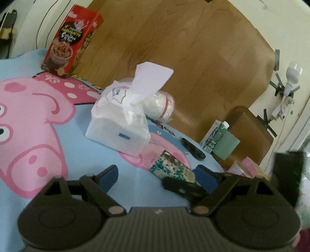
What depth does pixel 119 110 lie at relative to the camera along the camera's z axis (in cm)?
18.4

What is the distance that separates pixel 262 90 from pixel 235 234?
64.7 centimetres

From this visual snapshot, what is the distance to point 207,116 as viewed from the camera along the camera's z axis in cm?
54.1

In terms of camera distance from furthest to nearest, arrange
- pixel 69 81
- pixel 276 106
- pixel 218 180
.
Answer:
pixel 276 106, pixel 69 81, pixel 218 180

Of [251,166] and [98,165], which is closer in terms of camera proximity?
[98,165]

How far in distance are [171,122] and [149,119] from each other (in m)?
0.14

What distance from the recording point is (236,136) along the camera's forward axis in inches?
22.10

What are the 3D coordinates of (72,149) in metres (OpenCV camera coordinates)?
(-0.105, 0.021, 0.153)

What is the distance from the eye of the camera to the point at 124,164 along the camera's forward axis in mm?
195

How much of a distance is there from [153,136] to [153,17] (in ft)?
1.31

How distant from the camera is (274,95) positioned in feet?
1.68

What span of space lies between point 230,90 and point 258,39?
27.7 cm

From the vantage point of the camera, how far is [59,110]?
18.9 cm

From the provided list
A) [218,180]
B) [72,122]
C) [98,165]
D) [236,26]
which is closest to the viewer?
[218,180]

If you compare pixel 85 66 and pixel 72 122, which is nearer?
pixel 72 122

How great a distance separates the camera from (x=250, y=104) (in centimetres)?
52.3

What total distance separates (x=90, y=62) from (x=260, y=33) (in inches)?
27.07

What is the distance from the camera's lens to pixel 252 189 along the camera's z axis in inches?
2.72

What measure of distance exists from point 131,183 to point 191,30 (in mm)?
491

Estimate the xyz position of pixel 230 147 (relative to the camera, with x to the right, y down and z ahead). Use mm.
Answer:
(278, 58, 509)

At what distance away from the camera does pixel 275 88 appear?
494mm

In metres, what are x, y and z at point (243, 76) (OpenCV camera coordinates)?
(0.328, -0.218, 0.460)

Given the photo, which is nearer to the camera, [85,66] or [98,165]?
[98,165]
